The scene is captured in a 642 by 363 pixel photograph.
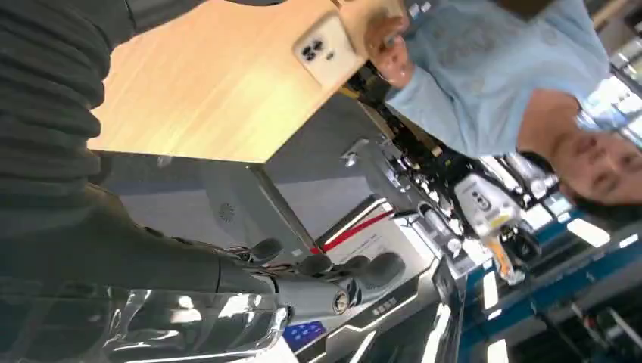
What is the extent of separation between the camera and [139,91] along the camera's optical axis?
15.04 inches

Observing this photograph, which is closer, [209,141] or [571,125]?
[209,141]

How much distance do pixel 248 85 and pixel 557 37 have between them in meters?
0.73

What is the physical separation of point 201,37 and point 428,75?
0.63 m

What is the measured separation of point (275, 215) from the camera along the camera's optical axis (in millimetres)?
1647

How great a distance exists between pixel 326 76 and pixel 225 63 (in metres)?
0.21

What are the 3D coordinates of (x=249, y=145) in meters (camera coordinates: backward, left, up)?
(-0.658, 0.144, 0.077)

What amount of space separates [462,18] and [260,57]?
1.935 feet

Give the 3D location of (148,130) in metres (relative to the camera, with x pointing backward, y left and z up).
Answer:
(-0.447, 0.237, 0.073)

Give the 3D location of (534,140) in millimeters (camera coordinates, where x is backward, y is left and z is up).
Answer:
(-807, -530, 109)

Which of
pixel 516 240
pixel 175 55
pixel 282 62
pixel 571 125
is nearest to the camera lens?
pixel 175 55

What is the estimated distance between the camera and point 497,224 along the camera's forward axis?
1.90 metres

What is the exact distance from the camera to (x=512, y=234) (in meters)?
1.93

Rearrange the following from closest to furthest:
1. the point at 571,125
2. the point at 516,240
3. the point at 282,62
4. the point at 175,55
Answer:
the point at 175,55
the point at 282,62
the point at 571,125
the point at 516,240

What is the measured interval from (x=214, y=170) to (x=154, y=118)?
4.023 ft

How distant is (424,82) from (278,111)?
41.8 centimetres

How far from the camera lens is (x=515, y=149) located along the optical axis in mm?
848

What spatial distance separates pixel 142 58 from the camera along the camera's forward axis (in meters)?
0.35

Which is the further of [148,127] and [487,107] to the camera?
[487,107]

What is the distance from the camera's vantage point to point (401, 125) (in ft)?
7.19

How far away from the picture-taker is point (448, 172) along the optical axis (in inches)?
83.58

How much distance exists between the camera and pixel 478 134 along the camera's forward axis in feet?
2.75

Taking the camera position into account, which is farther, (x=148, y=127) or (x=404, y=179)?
(x=404, y=179)
